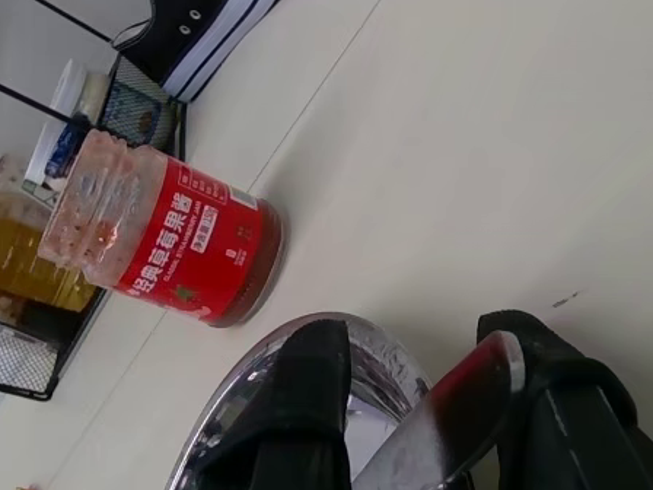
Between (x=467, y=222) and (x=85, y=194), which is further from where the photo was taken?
(x=85, y=194)

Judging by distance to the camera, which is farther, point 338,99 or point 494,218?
point 338,99

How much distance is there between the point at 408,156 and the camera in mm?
186

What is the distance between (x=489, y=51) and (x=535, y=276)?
0.270ft

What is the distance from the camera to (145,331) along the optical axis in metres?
0.367

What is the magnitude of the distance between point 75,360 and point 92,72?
0.830 feet

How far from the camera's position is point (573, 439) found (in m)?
0.061

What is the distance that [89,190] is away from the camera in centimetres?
20.5

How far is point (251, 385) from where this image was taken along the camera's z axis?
0.529 feet

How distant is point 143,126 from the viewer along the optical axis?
505mm

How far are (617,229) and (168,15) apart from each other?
0.421 meters

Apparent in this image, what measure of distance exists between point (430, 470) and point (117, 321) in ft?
1.319

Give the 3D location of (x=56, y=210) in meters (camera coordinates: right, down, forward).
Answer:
(-0.098, -0.012, 0.214)

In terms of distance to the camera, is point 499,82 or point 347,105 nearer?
point 499,82

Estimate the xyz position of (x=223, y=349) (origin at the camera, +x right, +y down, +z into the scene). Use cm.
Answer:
(-4.5, 4.6, 25.2)

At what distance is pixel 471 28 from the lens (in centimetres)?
18.5

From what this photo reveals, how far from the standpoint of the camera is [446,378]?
3.19 inches

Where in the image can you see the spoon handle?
(455, 409)
